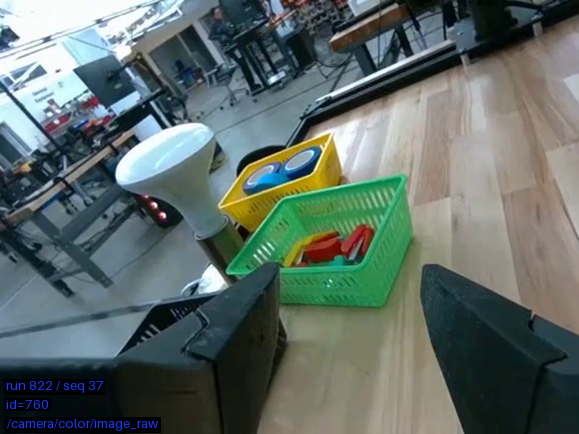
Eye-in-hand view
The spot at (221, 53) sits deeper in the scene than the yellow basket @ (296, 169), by 4.30 meters.
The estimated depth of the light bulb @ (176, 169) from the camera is 0.33 meters.
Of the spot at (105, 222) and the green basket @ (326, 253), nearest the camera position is the green basket @ (326, 253).
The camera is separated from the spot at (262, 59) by 4.76 meters.
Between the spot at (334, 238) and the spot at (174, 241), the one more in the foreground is the spot at (334, 238).
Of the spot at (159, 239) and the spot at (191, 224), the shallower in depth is the spot at (191, 224).
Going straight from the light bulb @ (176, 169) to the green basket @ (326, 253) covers 0.16 meters.
